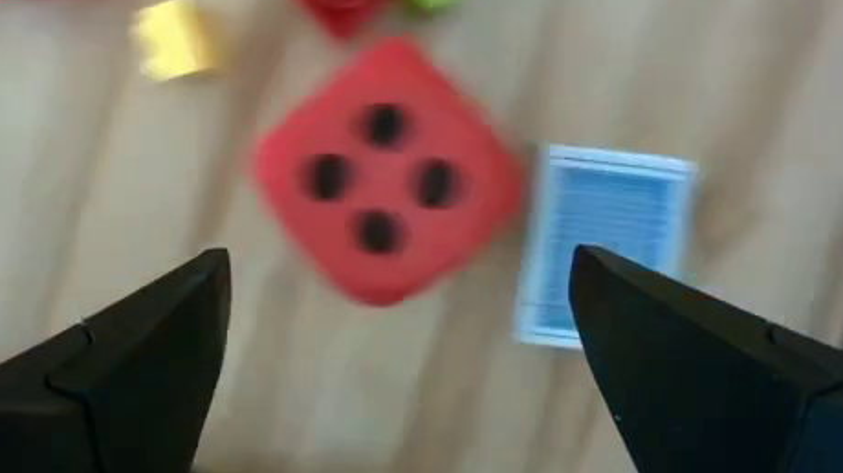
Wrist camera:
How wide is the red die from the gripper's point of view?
about 0.079 m

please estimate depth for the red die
about 0.204 m

